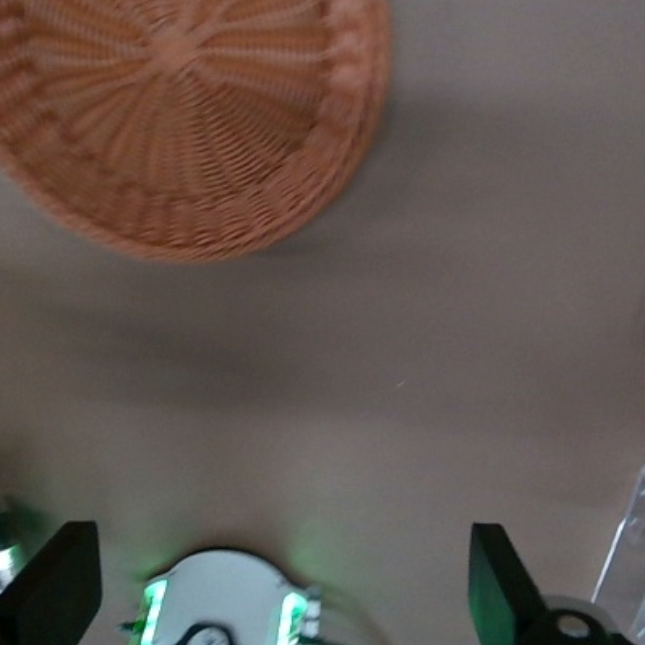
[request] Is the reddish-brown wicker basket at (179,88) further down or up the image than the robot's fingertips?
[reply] Up
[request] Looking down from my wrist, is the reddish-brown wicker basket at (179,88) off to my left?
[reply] Yes
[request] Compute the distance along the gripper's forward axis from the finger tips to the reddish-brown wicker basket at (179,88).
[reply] 328 mm
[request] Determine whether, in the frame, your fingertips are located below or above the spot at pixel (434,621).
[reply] Above
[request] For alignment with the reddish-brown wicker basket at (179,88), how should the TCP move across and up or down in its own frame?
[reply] Left by 101 mm / up by 178 mm
